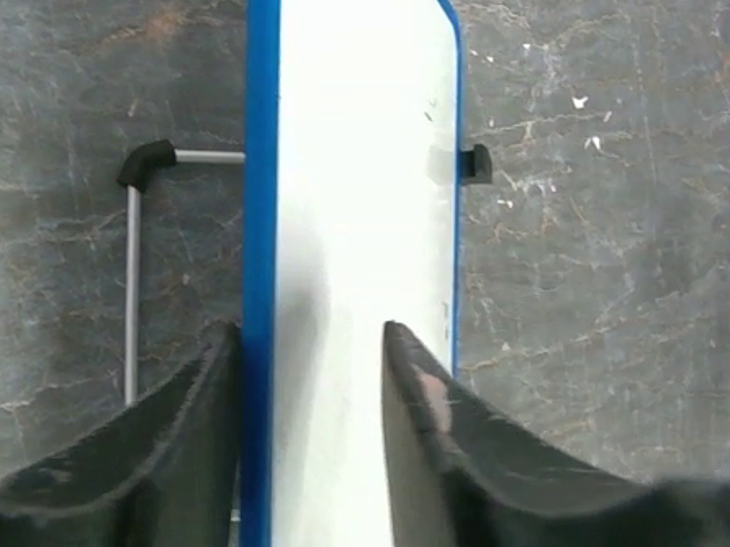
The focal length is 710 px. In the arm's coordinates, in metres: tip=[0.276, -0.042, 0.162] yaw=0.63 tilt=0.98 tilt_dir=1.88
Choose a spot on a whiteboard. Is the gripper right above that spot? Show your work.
Whiteboard: at (352, 66)
Where the gripper would land: (309, 338)
Error right in the picture: about 0.022 m
Error up in the picture: about 0.066 m
Picture right, in the arm's axes = (cos(yaw), sin(yaw)) = (cos(0.63), sin(0.63)) = (0.808, 0.589)
Picture up, in the arm's axes = (-sin(yaw), cos(yaw)) = (-0.589, 0.808)
Move = error right * picture right + error up * picture up = 0.022 * (0.808, 0.589) + 0.066 * (-0.589, 0.808) = (-0.021, 0.066) m
Target = tip + move = (0.276, -0.042) + (-0.021, 0.066) = (0.255, 0.024) m
Distance to move = sqrt((-0.021)^2 + 0.066^2) = 0.069 m
Lined up (within 0.02 m)? 0.069 >= 0.02, so no
